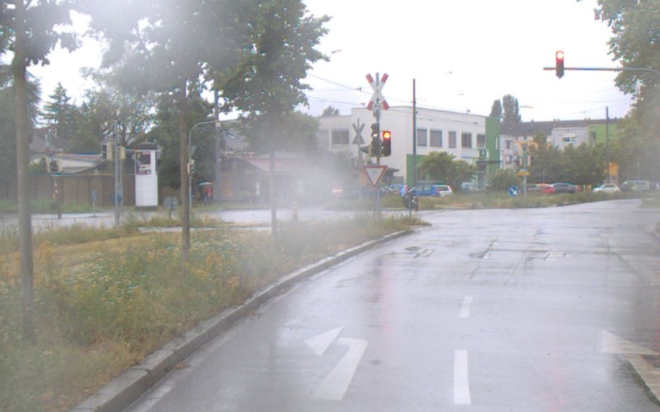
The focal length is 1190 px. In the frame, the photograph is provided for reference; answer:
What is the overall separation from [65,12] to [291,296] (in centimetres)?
688

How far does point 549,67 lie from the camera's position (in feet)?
135

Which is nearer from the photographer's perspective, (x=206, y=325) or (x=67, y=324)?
(x=67, y=324)

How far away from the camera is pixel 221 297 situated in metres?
13.8

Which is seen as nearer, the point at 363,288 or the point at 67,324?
the point at 67,324

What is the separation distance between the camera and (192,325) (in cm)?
1194

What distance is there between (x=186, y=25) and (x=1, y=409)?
1069cm

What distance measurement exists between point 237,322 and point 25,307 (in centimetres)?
360

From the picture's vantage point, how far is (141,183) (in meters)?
77.4

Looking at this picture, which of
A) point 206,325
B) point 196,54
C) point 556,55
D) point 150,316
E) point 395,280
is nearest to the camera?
point 150,316

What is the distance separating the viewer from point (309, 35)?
2372 centimetres

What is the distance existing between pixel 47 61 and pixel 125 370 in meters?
3.03

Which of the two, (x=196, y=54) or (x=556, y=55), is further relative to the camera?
(x=556, y=55)

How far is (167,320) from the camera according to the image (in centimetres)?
1137

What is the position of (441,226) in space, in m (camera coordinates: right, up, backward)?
(3.84, -0.68, -41.35)

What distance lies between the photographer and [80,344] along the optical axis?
912cm

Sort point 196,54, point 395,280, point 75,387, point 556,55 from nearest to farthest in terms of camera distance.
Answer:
point 75,387
point 196,54
point 395,280
point 556,55

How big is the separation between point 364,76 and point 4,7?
3202 centimetres

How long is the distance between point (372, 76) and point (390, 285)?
8218mm

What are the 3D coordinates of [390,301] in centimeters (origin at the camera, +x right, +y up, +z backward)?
(187, -282, -3714)

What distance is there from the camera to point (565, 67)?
4110 cm

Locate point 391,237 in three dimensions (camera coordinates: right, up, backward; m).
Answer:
(1.77, -0.86, -34.08)

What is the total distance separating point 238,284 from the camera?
14990mm
